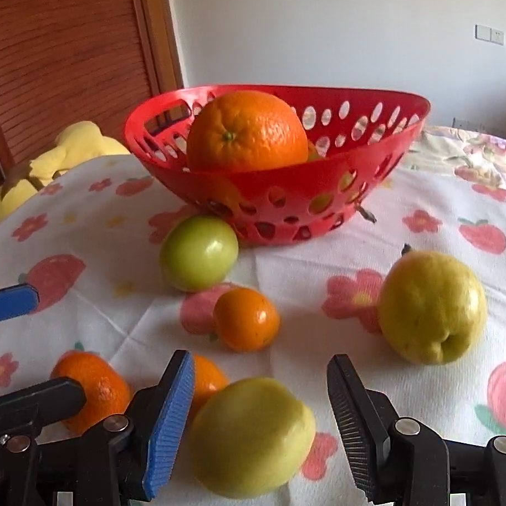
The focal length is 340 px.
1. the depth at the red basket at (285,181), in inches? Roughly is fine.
7
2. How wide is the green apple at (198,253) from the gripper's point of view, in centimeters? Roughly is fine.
5
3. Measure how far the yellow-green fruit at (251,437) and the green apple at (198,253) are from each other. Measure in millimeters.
122
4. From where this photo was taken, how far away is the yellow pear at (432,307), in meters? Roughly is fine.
0.14
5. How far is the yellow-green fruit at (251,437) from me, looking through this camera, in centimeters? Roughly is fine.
11
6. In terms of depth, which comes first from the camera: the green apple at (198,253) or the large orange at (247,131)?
large orange
